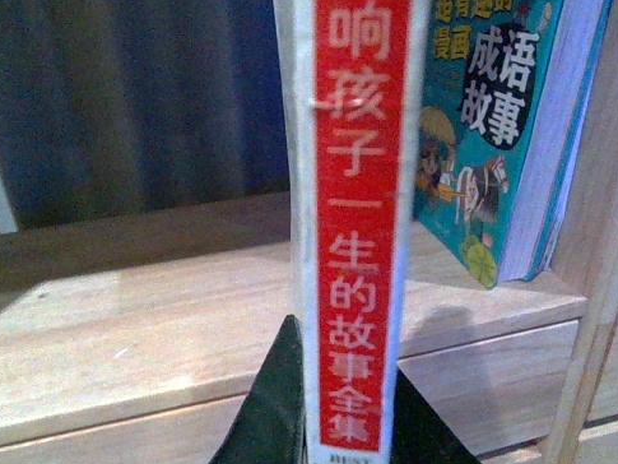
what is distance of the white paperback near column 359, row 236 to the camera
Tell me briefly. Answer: Close to 5.5 centimetres.
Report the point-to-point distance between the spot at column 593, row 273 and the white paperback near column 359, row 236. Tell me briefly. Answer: approx 40.5 centimetres
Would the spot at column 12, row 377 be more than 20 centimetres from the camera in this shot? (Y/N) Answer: Y
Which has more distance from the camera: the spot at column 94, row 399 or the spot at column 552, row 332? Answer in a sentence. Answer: The spot at column 552, row 332 lies farther out.
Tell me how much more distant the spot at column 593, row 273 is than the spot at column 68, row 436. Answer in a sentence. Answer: Depth difference is 8.3 centimetres.
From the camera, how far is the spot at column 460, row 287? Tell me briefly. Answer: 42.7 centimetres from the camera.
